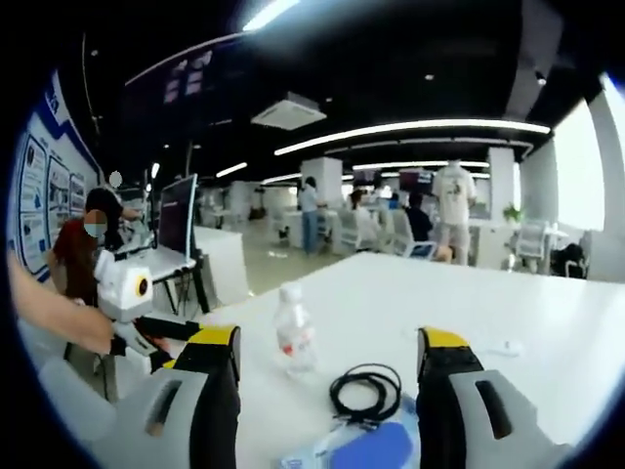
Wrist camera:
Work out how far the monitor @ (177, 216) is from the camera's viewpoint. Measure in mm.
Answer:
Roughly 518 mm from the viewpoint.
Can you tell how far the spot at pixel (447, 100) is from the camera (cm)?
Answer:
Roughly 227.6 cm.
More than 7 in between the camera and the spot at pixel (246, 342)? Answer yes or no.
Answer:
Yes.
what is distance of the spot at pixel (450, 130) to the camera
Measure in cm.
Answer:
373.6 cm from the camera.
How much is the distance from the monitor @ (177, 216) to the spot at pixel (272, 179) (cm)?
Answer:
It's about 543.6 cm.
